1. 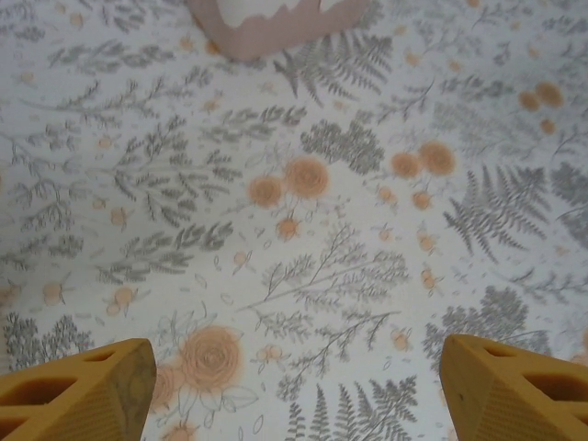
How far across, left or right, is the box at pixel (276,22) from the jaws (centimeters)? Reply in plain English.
The left-right offset of the box at pixel (276,22) with respect to the end effector is 1.8 cm left.

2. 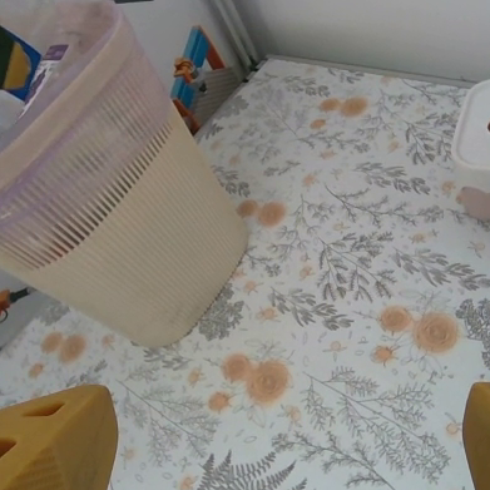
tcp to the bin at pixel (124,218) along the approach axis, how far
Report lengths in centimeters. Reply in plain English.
To be level with the bin at pixel (124,218), the gripper must still advance 29.8 cm.

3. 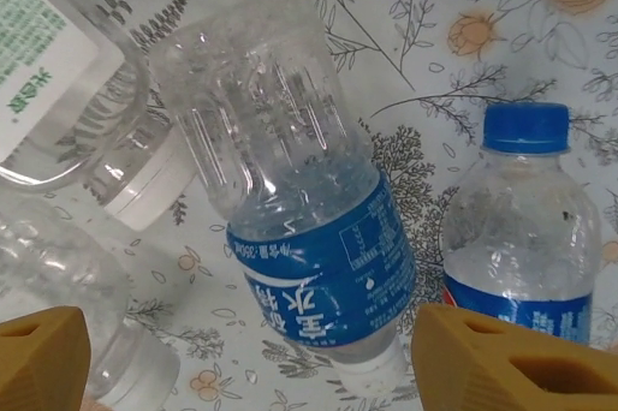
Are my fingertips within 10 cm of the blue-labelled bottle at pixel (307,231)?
Yes

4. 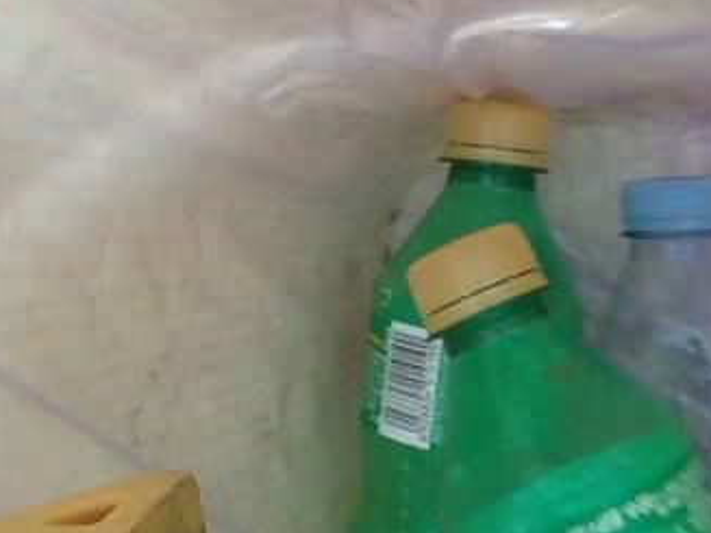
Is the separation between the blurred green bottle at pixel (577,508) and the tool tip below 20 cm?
Yes

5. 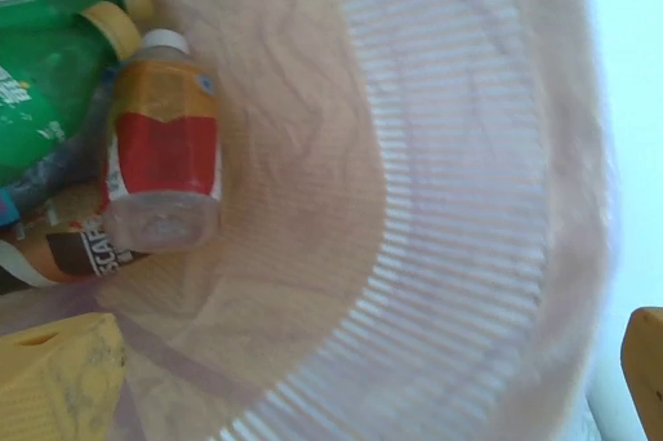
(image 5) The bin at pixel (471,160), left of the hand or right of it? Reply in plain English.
Relative to the gripper, the bin at pixel (471,160) is on the right.

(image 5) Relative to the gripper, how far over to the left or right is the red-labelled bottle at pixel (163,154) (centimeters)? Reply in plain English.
Centering the tool tip on the red-labelled bottle at pixel (163,154) calls for a sideways translation of 10.2 cm left.

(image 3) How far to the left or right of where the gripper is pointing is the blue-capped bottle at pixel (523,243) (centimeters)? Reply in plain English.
The left-right offset of the blue-capped bottle at pixel (523,243) with respect to the end effector is 10.4 cm right.

